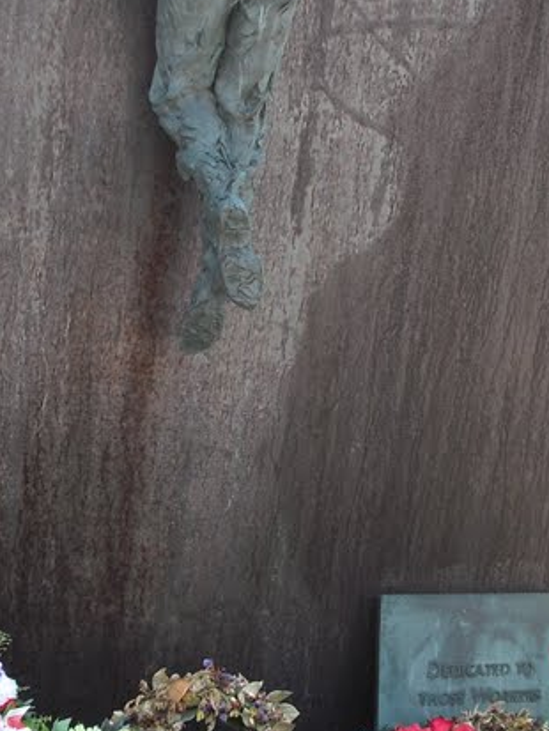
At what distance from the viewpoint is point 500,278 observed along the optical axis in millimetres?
5158

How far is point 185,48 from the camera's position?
435 centimetres

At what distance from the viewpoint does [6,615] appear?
14.9 feet

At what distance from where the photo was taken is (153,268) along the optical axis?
464 centimetres

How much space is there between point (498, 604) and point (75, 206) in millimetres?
1900

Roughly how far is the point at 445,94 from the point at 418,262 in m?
0.54

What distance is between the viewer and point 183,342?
470 cm

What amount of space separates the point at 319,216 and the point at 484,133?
0.64 m

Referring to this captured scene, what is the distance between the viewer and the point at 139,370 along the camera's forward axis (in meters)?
4.68

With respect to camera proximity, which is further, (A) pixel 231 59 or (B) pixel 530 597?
(B) pixel 530 597

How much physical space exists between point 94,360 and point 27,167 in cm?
60

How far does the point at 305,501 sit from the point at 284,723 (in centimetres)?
73

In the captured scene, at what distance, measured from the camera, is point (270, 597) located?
4.88 m

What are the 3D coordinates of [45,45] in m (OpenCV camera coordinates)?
(-0.66, -0.92, 4.47)

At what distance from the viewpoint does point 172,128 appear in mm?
4437

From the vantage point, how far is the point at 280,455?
4889 mm

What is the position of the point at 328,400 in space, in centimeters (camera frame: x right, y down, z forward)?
(17, 11, 495)

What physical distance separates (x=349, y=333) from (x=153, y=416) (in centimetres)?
71

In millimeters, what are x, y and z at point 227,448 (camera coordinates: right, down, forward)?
(-145, 257, 4814)
